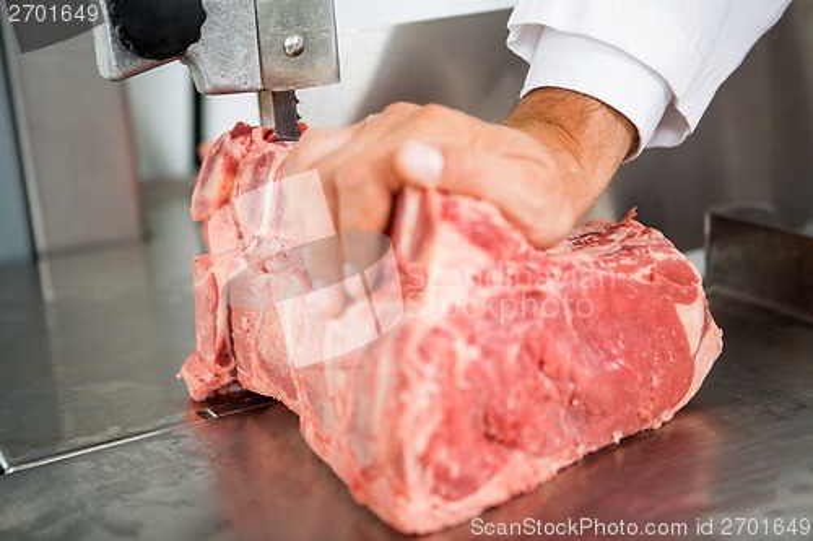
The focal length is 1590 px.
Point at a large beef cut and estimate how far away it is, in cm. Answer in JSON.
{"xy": [459, 348], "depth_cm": 88.0}
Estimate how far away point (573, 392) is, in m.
0.933
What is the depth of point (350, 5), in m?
1.278
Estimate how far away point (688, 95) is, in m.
1.104
